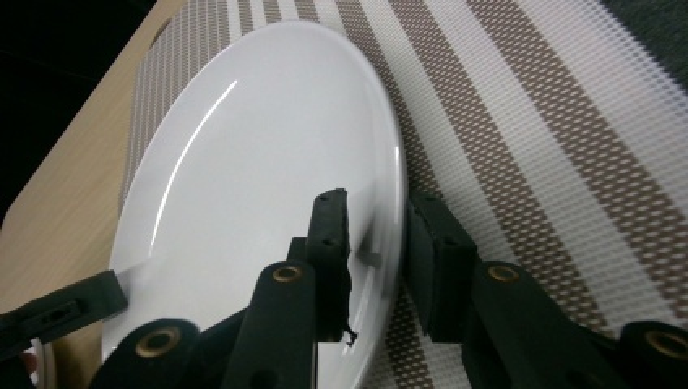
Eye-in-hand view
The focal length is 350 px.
Depth to the point at (299, 195), please.
=> about 14.1 cm
distance from the point at (299, 195) to the point at (73, 130)?
=> about 48.8 cm
Please report the distance between the lens and the point at (649, 166).
=> about 8.0 cm
How far away does the point at (73, 130) sit from the point where this was shot?
=> about 47.3 cm
Compare the point at (524, 164) with the point at (255, 214): which one is closer to the camera?
=> the point at (524, 164)
Guess how far the point at (464, 258) is from the lens.
=> about 6.7 cm
Can you tell how far the point at (468, 282) is from the camera?
=> about 6.8 cm
